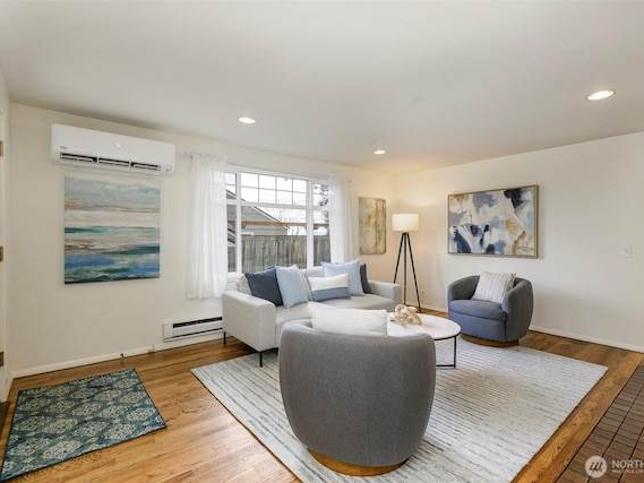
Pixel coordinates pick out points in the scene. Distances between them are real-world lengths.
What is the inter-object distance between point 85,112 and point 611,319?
578 centimetres

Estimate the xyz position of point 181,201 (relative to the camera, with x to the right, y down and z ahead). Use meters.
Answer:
(-1.55, -0.44, 3.74)

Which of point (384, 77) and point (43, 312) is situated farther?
point (43, 312)

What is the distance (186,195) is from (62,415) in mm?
2260

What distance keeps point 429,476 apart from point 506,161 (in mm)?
4091

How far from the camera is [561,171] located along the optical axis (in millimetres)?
3988

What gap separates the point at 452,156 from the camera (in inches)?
178

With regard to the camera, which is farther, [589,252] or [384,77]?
[589,252]

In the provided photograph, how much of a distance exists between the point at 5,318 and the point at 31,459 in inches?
52.0

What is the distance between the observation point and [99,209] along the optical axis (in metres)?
3.24

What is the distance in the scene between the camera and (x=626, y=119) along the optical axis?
10.1 feet

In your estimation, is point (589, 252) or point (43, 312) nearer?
point (43, 312)

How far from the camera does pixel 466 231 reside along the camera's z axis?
484cm

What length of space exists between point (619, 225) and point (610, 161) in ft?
2.36

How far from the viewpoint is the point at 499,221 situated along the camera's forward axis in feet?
14.7

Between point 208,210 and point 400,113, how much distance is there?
2292 millimetres

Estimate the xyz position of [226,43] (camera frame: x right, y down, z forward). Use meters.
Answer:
(-0.55, -1.15, 1.95)

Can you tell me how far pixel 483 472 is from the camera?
1732mm

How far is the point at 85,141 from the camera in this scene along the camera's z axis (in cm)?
296

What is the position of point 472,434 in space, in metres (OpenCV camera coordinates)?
(0.93, 1.19, 2.05)

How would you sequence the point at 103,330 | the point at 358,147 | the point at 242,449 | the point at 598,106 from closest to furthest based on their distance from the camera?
the point at 242,449
the point at 598,106
the point at 103,330
the point at 358,147

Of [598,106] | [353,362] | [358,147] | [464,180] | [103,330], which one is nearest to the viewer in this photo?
[353,362]

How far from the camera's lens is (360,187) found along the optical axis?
5.41m
